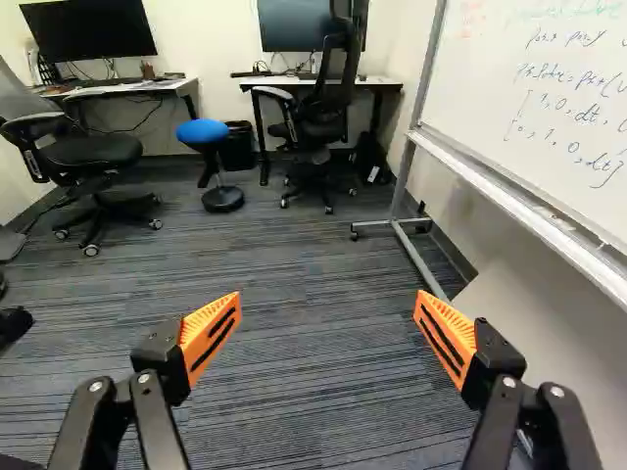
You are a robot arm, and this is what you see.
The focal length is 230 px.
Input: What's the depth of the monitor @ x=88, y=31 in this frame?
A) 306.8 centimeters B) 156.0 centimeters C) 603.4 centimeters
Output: B
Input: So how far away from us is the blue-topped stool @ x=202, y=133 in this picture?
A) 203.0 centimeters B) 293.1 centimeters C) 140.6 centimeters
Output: C
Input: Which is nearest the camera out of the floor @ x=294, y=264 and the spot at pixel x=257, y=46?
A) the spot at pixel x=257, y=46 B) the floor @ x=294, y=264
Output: B
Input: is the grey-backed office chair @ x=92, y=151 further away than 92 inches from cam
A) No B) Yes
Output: A
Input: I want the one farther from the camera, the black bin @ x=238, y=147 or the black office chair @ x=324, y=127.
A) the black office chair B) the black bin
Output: B
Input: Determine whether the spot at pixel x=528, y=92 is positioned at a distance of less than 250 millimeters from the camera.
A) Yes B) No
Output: B
